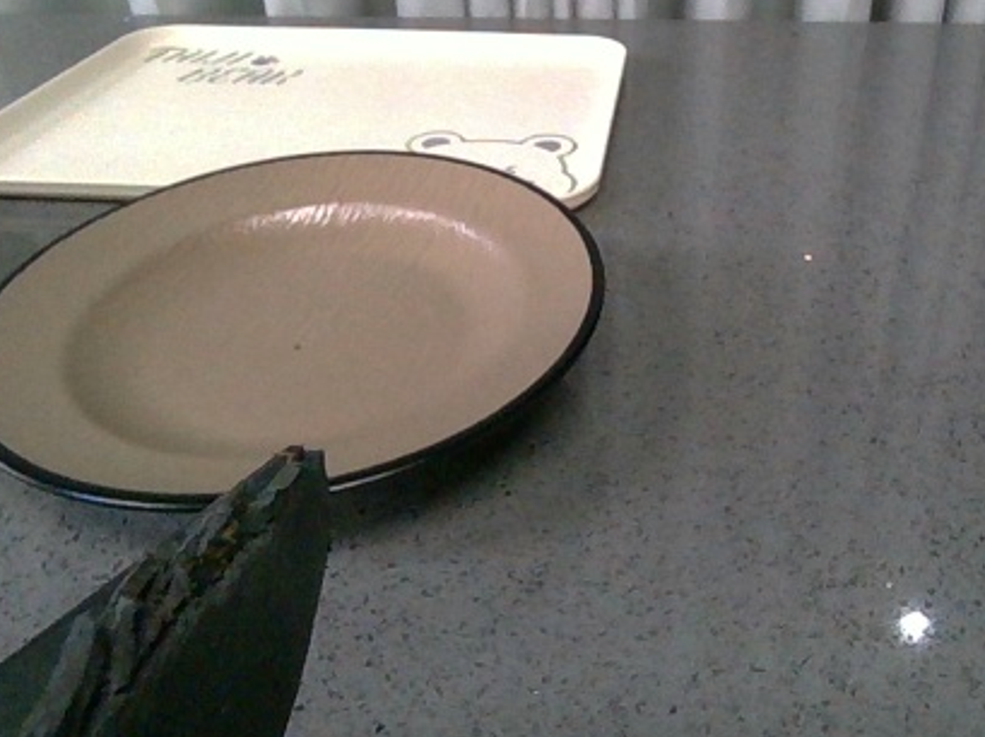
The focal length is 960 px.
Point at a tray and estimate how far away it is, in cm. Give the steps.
Location: (177, 104)
Edge pixels: (4, 109), (611, 119)
Span in the image = sqrt((611 - 4)**2 + (119 - 109)**2) = 607 px
True span ~ 37.3 cm
Depth = focal length * true span / span in the image = 960 * 37.3 / 607 = 59.0 cm
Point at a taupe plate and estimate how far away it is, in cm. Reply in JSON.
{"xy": [360, 309], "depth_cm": 38.9}
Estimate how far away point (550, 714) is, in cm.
25.2
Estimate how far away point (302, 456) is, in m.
0.093
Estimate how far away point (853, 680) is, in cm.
26.1
